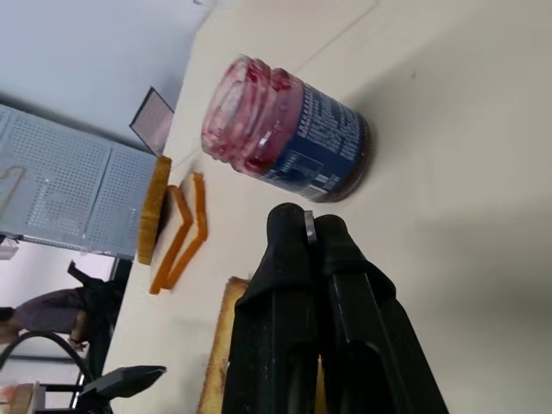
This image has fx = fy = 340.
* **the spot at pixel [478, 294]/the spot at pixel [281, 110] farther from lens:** the spot at pixel [281, 110]
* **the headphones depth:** not in frame
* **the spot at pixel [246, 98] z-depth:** 6 inches
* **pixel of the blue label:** [293, 142]
